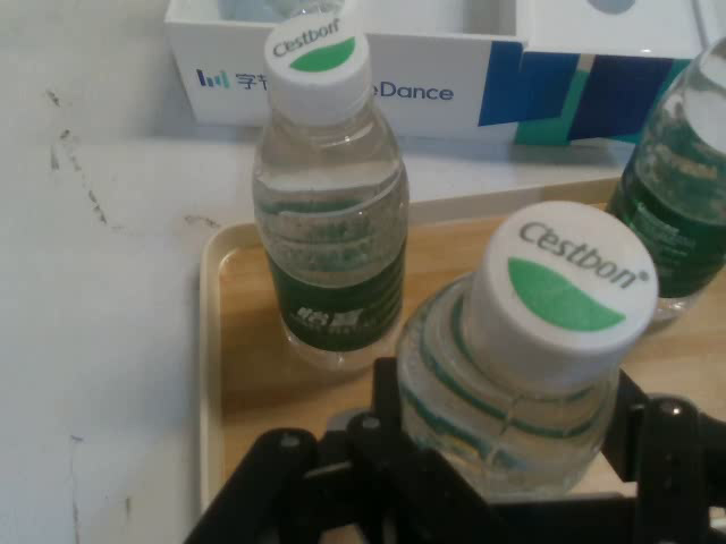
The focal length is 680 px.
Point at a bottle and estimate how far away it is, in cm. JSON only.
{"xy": [331, 181], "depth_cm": 22.3}
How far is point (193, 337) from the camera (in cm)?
36.9
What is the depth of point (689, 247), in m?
0.290
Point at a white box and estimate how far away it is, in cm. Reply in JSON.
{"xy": [495, 70], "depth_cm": 38.6}
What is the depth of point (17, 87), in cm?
46.9
